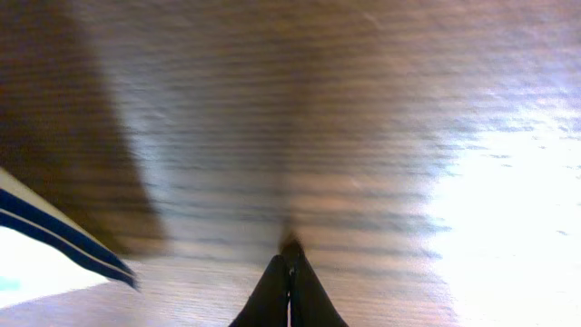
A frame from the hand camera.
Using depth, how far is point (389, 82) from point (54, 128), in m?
0.093 m

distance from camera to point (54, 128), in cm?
8.5 cm

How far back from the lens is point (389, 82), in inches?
2.5 in

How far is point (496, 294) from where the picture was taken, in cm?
8.8 cm

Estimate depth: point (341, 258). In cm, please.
9.1 cm

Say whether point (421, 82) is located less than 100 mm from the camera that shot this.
Yes

